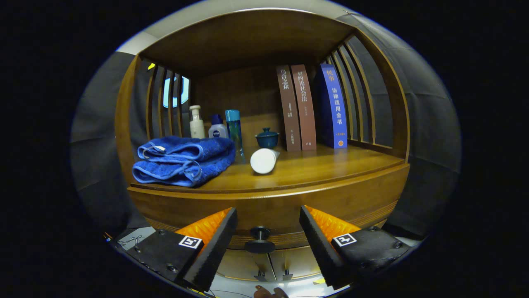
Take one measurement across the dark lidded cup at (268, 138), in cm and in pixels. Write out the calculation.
Actual span ≈ 6.4 cm
Opposite edges: (255, 137), (278, 139)
Span in the image = sqrt((278 - 255)^2 + (139 - 137)^2) = 23 px
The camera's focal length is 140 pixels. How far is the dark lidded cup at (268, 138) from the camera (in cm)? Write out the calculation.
Distance from the camera = focal length * actual span / span in the image = 140 * 6.4 / 23 = 39.0 cm
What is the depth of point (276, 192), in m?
0.144
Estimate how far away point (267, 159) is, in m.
0.200
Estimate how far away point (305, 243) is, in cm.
13.8
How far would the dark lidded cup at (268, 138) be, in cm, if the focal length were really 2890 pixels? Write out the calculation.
Distance from the camera = focal length * actual span / span in the image = 2890 * 6.4 / 23 = 804.2 cm
